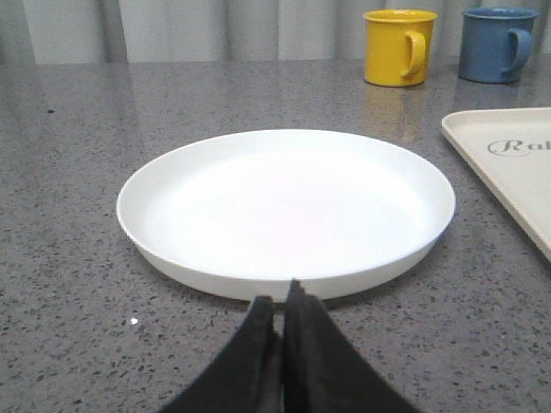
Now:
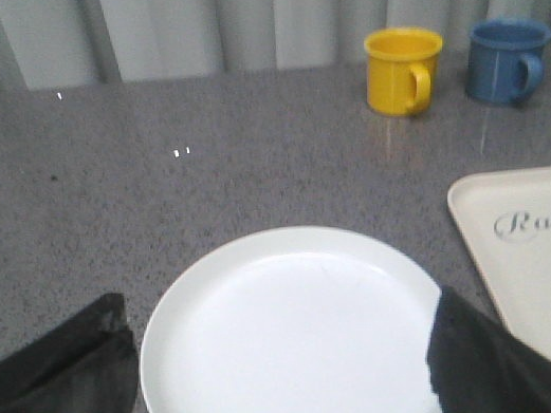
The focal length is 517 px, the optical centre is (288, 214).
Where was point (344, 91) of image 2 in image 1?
[342, 73]
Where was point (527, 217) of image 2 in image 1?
[520, 142]
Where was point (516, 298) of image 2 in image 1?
[511, 186]
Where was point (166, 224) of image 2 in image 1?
[158, 140]
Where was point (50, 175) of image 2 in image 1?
[47, 110]
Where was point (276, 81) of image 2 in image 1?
[277, 67]
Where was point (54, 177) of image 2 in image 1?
[51, 111]
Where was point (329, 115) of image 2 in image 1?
[327, 85]
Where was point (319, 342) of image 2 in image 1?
[307, 213]
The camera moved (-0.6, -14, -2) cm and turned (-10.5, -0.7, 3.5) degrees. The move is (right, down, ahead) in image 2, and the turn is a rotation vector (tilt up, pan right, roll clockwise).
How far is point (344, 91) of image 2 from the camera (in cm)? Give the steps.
In image 1: (342, 73)
Lens distortion: small
Corrected for the turn = (342, 73) rotated by (10.5, 0.7, -3.5) degrees = (340, -39)
Parallax in y = -39 - 91 = -130 px
Pixels from centre = -39 - 214 = -253 px
Depth = (focal length * move down - pixels from centre * move ahead) / parallax = (517 * (-14) - (-253) * (-2)) / (-130) = (-7238 - 506) / (-130) = -7744 / (-130) = 59.6 cm
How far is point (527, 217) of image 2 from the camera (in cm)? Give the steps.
In image 1: (520, 142)
Lens distortion: small
Corrected for the turn = (520, 142) rotated by (10.5, 0.7, -3.5) degrees = (531, 26)
Parallax in y = 26 - 217 = -191 px
Pixels from centre = 26 - 214 = -188 px
Depth = (focal length * move down - pixels from centre * move ahead) / parallax = (517 * (-14) - (-188) * (-2)) / (-191) = (-7238 - 376) / (-191) = -7614 / (-191) = 39.9 cm
